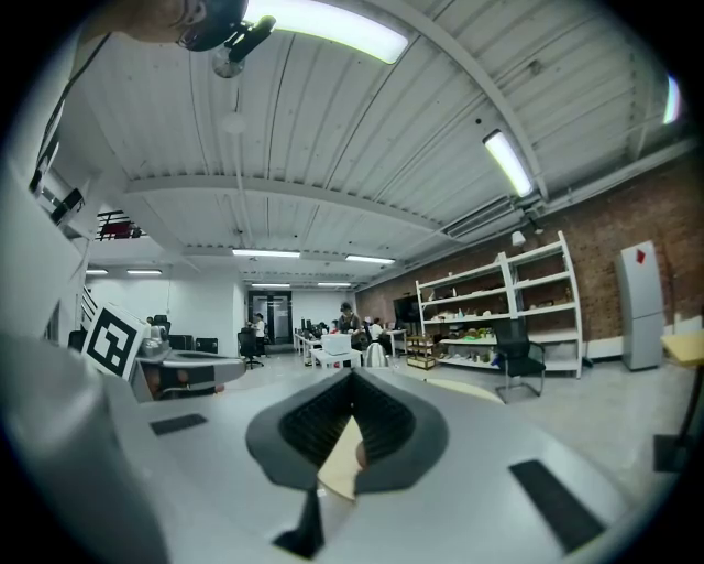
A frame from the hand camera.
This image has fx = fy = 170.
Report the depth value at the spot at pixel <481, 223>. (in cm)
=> 227.6 cm
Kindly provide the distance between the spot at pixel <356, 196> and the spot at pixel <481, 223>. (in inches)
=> 82.8 in
